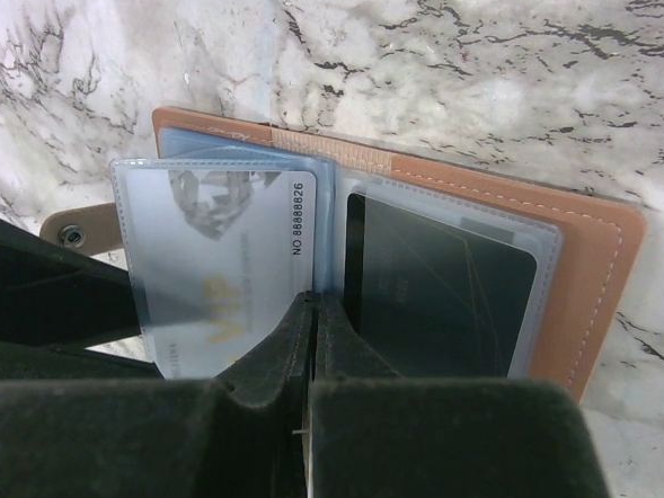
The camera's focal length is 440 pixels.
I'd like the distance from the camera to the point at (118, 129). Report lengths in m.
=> 0.193 metres.
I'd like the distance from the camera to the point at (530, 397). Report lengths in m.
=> 0.032 metres.
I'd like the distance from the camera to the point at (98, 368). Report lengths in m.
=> 0.114 metres.
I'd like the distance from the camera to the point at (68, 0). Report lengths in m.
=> 0.182 metres.
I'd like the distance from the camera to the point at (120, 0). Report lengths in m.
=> 0.163 metres.
